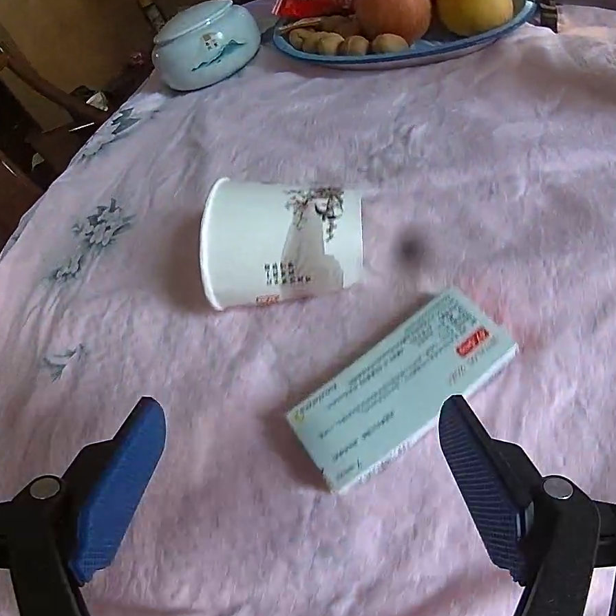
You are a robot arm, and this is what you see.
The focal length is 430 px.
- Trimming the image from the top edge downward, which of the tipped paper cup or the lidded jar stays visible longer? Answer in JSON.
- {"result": "the tipped paper cup"}
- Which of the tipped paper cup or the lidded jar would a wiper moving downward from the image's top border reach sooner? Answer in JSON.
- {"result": "the lidded jar"}
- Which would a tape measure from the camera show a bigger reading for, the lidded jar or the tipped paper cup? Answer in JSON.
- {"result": "the lidded jar"}
